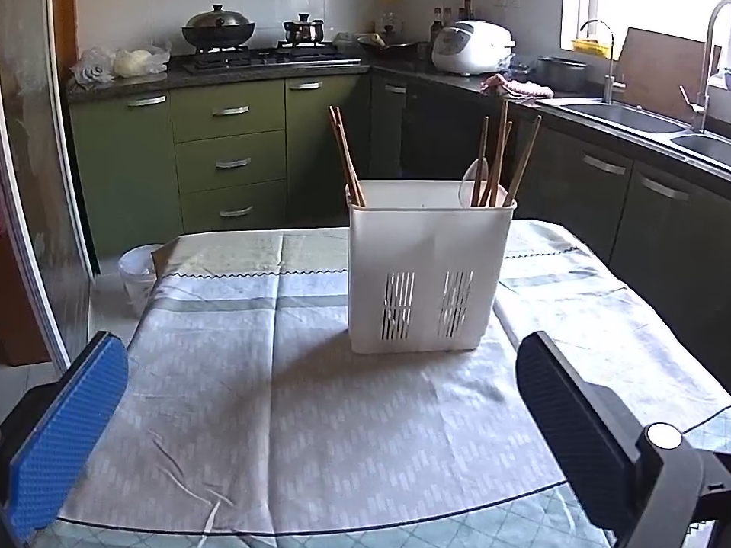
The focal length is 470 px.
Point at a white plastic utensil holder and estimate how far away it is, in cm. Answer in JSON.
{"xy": [428, 268], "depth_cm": 40.4}
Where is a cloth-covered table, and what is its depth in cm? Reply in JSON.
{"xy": [325, 470], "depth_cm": 32.2}
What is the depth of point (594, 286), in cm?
53.7
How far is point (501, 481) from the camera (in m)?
0.30
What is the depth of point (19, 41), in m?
1.00
